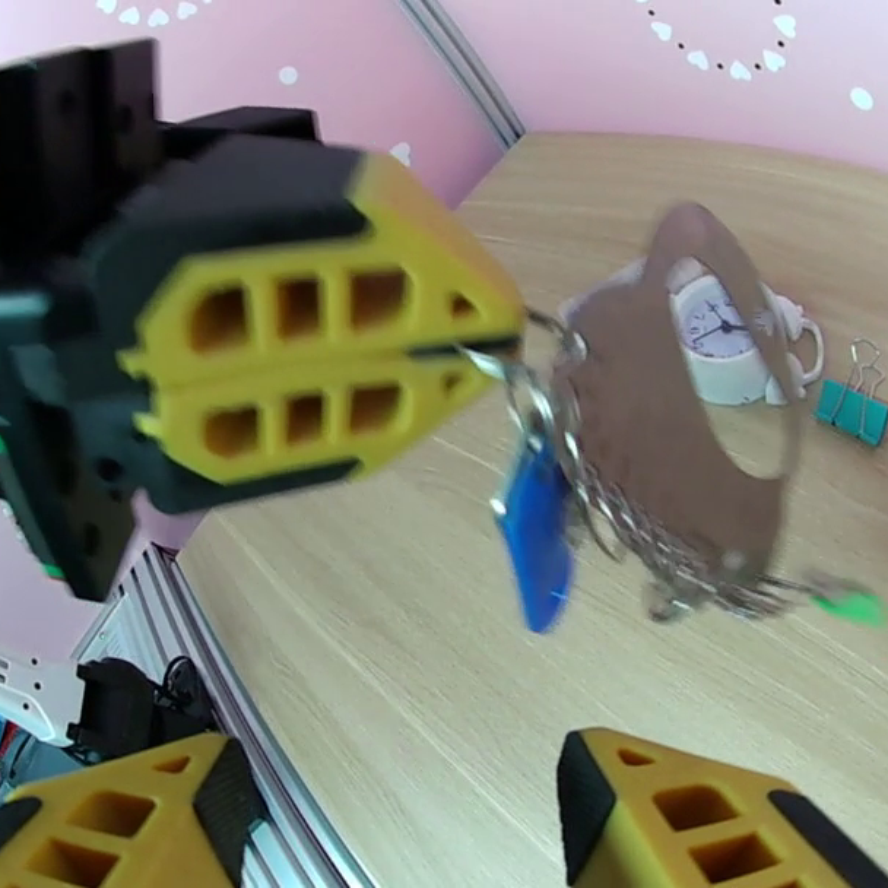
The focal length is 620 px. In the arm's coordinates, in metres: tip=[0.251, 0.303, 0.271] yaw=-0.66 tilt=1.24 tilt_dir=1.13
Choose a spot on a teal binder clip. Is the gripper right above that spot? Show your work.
Teal binder clip: at (847, 408)
Going straight down, the gripper lands at: (675, 816)
Offset right in the picture ≈ 0.170 m
Offset up in the picture ≈ 0.192 m
Picture right, in the arm's axes = (cos(yaw), sin(yaw)) = (cos(-0.66), sin(-0.66)) = (0.790, -0.613)
Picture up, in the arm's axes = (-sin(yaw), cos(yaw)) = (0.613, 0.790)
Move = offset right × picture right + offset up × picture up = 0.170 × (0.790, -0.613) + 0.192 × (0.613, 0.790) = (0.252, 0.047) m
Goal = tip + move = (0.251, 0.303) + (0.252, 0.047) = (0.503, 0.350) m
Distance to move = √(0.252² + 0.047²) = 0.256 m
Lined up (within 0.02 m)? 0.256 ≥ 0.02, so no
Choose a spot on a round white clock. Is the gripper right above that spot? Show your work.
Round white clock: at (730, 377)
Going straight down, the gripper lands at: (675, 816)
Offset right in the picture ≈ 0.103 m
Offset up in the picture ≈ 0.244 m
Picture right, in the arm's axes = (cos(yaw), sin(yaw)) = (cos(-0.66), sin(-0.66)) = (0.790, -0.613)
Picture up, in the arm's axes = (-sin(yaw), cos(yaw)) = (0.613, 0.790)
Move = offset right × picture right + offset up × picture up = 0.103 × (0.790, -0.613) + 0.244 × (0.613, 0.790) = (0.231, 0.130) m
Goal = tip + move = (0.251, 0.303) + (0.231, 0.130) = (0.482, 0.433) m
Distance to move = √(0.231² + 0.130²) = 0.265 m
Lined up (within 0.02 m)? 0.265 ≥ 0.02, so no
